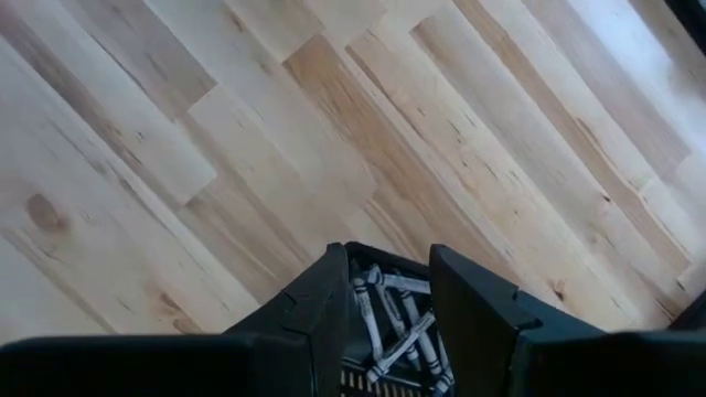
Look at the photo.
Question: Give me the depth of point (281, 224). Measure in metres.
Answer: 0.270 m

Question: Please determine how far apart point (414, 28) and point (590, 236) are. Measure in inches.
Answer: 8.8 in

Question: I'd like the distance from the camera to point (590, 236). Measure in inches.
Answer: 11.7 in

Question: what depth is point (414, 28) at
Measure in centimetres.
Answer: 27.5 cm

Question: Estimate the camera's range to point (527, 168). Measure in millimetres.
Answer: 289 mm

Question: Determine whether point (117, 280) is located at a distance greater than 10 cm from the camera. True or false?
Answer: True

